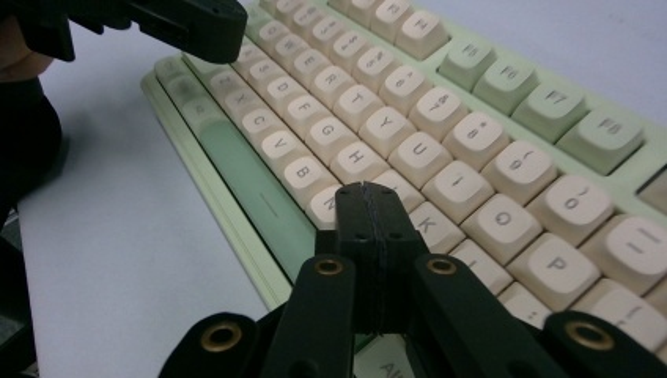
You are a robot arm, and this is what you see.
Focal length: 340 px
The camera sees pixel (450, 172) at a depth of 12.0 centimeters.
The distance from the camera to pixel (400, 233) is 7.5 centimeters.
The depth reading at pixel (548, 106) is 11.9 centimeters.
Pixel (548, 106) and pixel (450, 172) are 4.1 centimeters apart.
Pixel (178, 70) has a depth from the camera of 19.0 centimeters.
